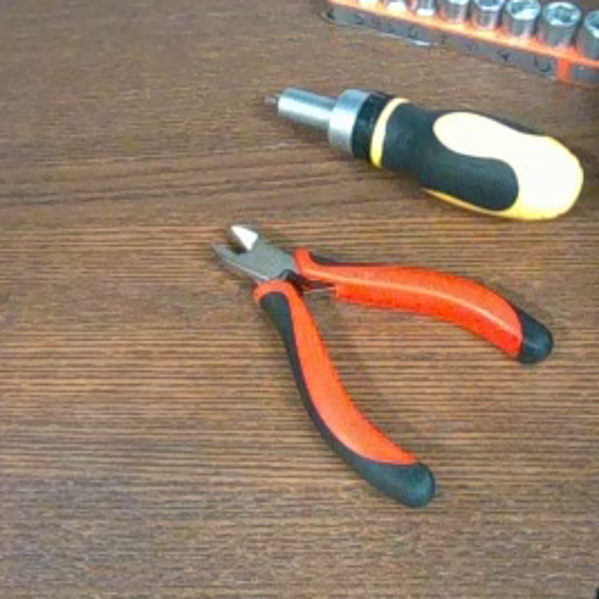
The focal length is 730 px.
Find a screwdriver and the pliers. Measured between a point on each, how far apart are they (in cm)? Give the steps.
Screwdriver: at (494, 167), depth ≈ 22.5 cm
Pliers: at (434, 295), depth ≈ 22.1 cm
Difference across the image ≈ 4.5 cm
Depth difference = 22.5 − 22.1 = 0.4 cm
Straight-line distance = √(difference across the image² + depth difference²) = √(4.5² + 0.4²) = 4.5 cm
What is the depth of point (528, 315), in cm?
21.6
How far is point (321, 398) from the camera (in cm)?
20.6
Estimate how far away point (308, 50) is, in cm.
30.4
